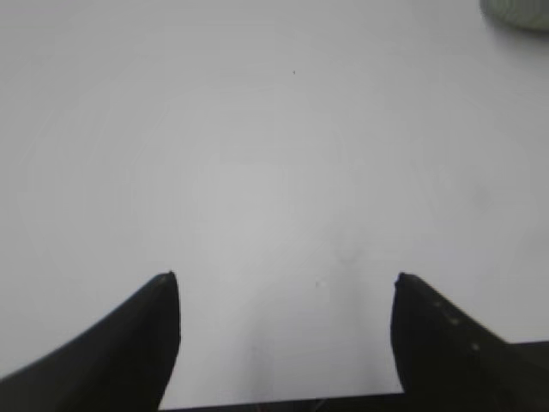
> How much distance separates the camera from the surface at x=164, y=196, in m?
Approximately 0.309m.
> How much further from the lens than the surface at x=138, y=370 is the surface at x=191, y=184, in m?
Approximately 0.223m.
> How far into the scene is the surface at x=429, y=362, counting from the camera, in m?
Approximately 0.094m.
> What's the distance between the surface at x=440, y=184 and the surface at x=191, y=184, in m?
Approximately 0.182m.
> what is distance of the surface at x=508, y=255 to the camera
Report lengths in m.
Approximately 0.288m.
